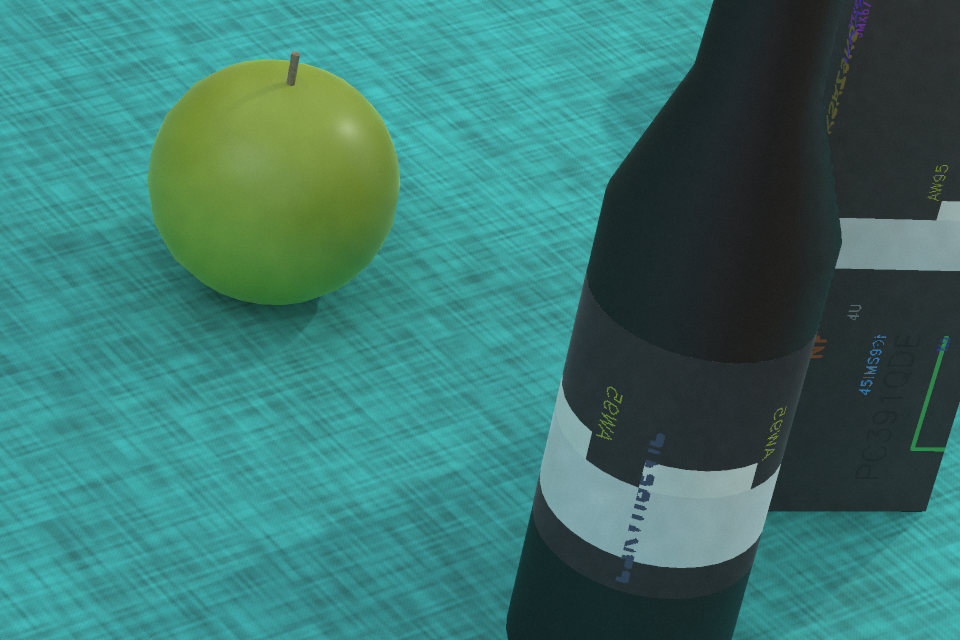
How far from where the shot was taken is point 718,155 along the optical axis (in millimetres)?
849

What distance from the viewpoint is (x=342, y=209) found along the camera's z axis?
1022 mm

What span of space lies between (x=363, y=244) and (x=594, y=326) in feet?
0.540

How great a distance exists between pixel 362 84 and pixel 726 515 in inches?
12.51

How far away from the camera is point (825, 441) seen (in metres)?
1.006

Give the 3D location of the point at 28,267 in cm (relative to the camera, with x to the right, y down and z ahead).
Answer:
(-13.4, -1.6, 105.3)

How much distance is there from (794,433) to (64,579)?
21.1cm

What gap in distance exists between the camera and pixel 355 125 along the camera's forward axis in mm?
1030

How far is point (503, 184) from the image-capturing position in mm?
1138

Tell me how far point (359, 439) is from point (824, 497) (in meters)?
0.134

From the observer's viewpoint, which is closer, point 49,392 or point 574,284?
point 49,392

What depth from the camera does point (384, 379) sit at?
103.8 cm

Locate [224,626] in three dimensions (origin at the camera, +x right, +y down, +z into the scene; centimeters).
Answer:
(-6.7, 8.0, 93.4)

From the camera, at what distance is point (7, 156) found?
110.1 centimetres

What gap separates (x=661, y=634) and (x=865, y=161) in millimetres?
139

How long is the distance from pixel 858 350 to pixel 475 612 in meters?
0.131

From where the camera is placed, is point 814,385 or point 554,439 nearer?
point 554,439

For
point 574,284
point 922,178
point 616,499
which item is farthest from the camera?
point 574,284

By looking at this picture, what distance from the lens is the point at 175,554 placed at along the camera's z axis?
3.134 ft

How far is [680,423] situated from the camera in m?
0.880

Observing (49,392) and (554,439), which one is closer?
(554,439)

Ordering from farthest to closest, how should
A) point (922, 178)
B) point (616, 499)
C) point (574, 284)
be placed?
1. point (574, 284)
2. point (922, 178)
3. point (616, 499)

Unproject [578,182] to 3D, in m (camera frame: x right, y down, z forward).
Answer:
(0.032, -0.044, 1.147)
